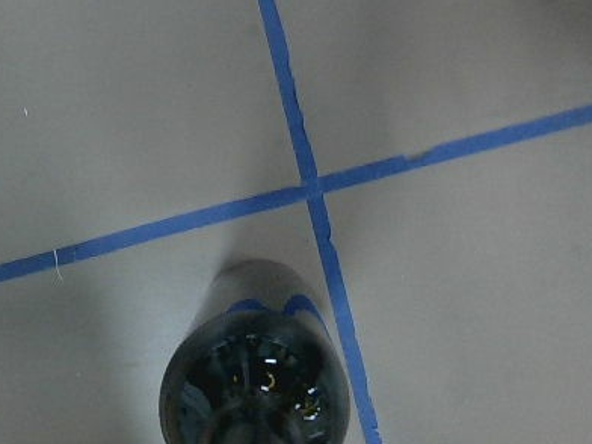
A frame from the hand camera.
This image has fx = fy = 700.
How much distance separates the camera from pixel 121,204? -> 15.6 inches
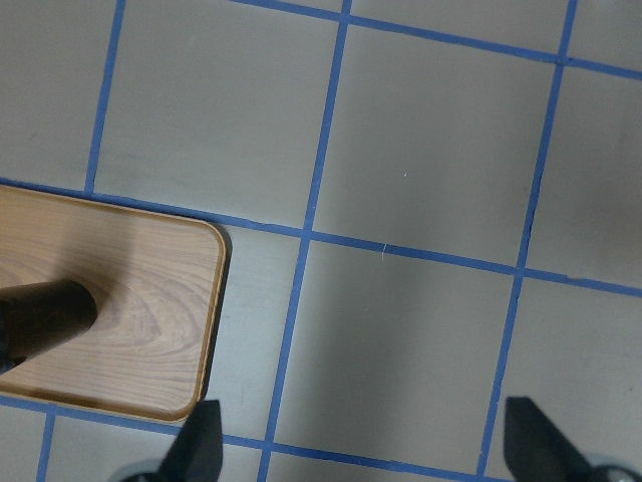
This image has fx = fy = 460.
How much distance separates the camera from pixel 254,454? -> 20.3 inches
